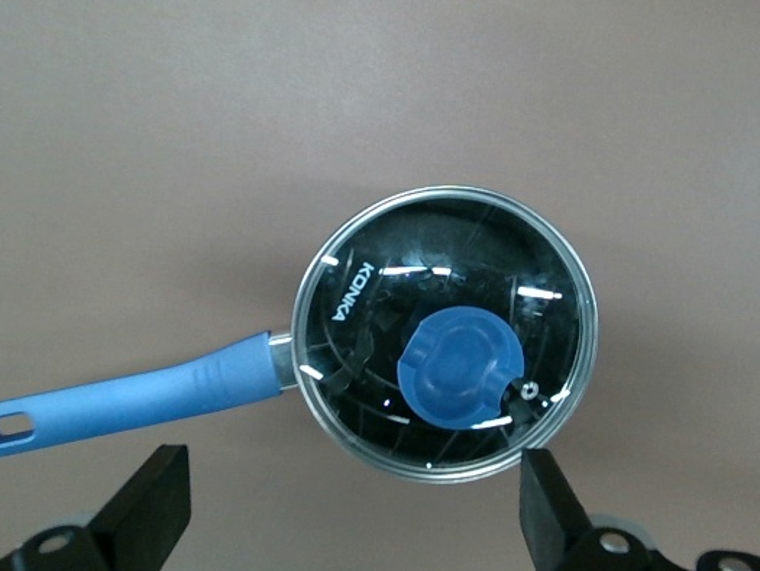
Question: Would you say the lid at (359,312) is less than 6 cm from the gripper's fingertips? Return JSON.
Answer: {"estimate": false}

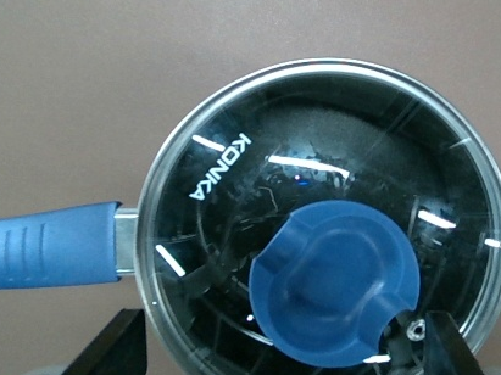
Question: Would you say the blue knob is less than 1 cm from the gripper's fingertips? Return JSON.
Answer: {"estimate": false}

